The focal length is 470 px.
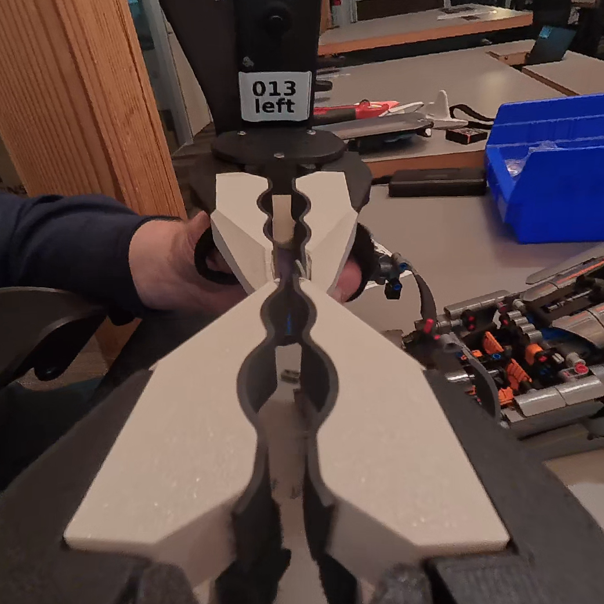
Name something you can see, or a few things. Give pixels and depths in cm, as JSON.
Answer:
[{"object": "chair armrest", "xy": [19, 331], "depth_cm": 32.3}]

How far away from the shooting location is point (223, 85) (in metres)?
1.39

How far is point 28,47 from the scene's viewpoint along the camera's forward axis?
59.6 cm

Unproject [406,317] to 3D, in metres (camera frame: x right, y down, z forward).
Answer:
(0.096, 0.017, 0.435)

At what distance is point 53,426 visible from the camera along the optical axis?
0.50m

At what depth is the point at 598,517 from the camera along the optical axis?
25.4 cm

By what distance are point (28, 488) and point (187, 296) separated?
0.28 m

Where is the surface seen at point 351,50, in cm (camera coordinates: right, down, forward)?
(17.5, -89.0, 173.4)

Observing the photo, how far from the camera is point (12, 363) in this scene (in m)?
0.30

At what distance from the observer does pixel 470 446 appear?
78mm

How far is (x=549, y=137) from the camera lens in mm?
633

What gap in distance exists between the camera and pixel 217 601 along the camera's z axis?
0.24m
